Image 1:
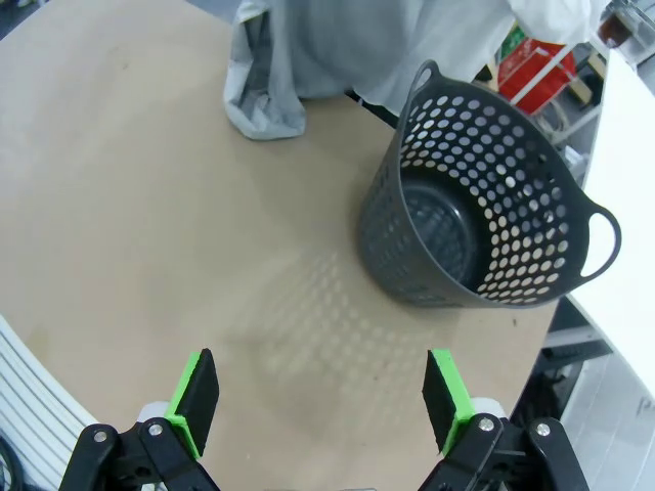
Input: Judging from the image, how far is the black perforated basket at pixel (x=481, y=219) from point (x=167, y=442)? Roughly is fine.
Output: Around 53 cm.
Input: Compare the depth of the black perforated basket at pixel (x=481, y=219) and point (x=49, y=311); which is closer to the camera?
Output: Closer: point (x=49, y=311)
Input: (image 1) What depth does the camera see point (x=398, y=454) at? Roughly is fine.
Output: Looks like 45 cm.
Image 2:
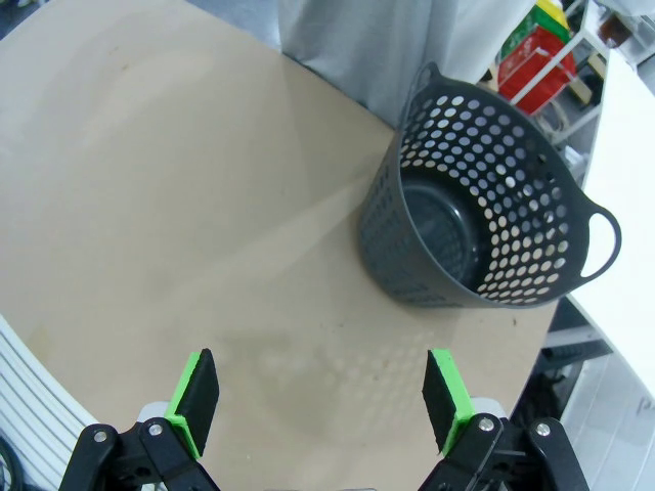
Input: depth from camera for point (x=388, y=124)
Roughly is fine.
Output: Maybe 57 cm.
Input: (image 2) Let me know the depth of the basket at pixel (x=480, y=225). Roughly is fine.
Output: That's 53 cm.
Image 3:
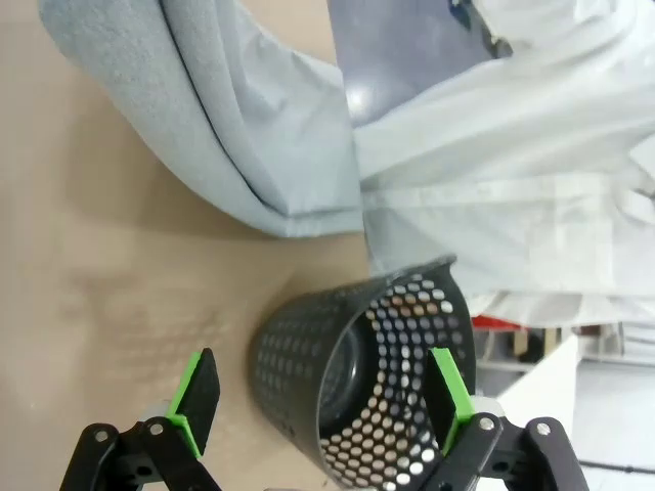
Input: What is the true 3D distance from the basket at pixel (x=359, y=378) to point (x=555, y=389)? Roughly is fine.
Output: Straight line: 106 cm.
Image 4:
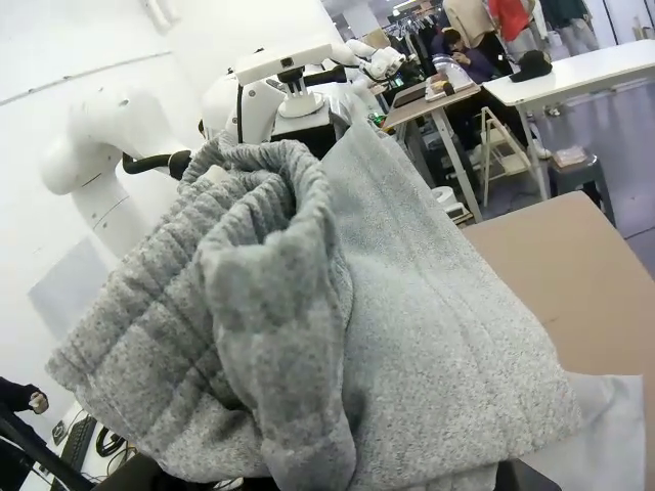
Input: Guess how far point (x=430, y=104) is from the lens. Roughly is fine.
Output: 196 cm or so.
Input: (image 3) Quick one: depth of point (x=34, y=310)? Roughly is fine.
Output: 31 cm, roughly.
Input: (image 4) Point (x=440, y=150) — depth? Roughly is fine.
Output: It's roughly 281 cm from the lens.
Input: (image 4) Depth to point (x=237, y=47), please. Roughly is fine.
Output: About 378 cm.
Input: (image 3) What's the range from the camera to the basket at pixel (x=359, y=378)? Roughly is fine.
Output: I'd say 55 cm.
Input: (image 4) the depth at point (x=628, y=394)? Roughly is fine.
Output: It's roughly 29 cm from the lens.
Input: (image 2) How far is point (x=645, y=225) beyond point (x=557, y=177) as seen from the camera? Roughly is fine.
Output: Around 34 cm deeper.
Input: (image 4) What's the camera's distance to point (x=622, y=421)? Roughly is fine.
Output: Roughly 27 cm from the viewpoint.
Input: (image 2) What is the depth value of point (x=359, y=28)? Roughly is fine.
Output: It's about 45 cm away.
